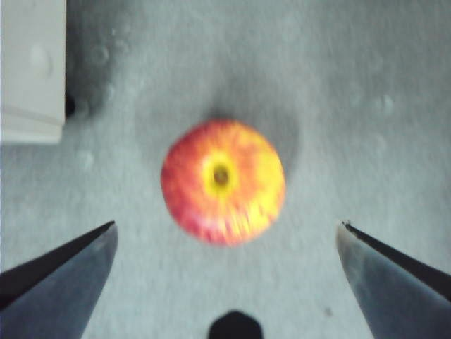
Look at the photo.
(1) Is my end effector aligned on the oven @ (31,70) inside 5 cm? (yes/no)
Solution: no
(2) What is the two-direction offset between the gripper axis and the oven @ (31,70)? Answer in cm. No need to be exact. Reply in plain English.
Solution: In the gripper frame, pointing the fingers straight at the oven @ (31,70) calls for a shift of 11 cm to the left and 6 cm up.
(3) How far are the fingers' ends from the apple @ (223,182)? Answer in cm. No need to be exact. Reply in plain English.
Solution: The distance from the fingertips to the apple @ (223,182) is 5 cm.
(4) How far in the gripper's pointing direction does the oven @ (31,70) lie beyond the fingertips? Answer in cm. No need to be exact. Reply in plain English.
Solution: Depth-wise, along the approach, the oven @ (31,70) lies in front of the fingers by 7 cm.
